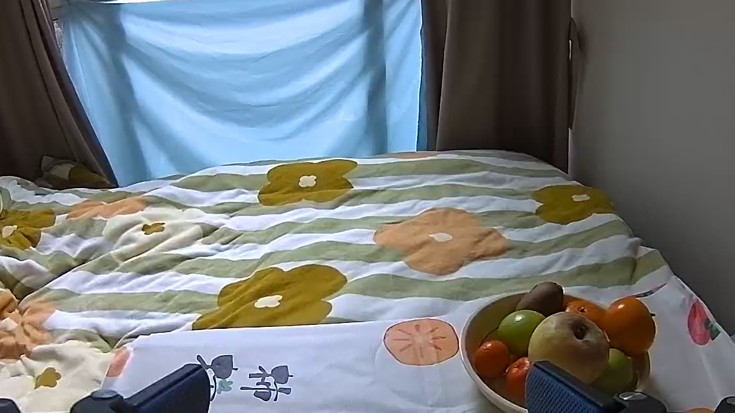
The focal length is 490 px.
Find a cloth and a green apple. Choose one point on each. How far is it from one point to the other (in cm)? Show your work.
Cloth: pixel (194, 83), depth ≈ 161.2 cm
Green apple: pixel (516, 329), depth ≈ 47.5 cm
Difference in the image plane ≈ 103.5 cm
Depth difference = 161.2 − 47.5 = 113.7 cm
Straight-line distance = √(difference in the image plane² + depth difference²) = √(103.5² + 113.7²) = 153.8 cm
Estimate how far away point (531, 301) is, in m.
0.52
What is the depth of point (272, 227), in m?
1.18
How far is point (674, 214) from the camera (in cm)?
110.9
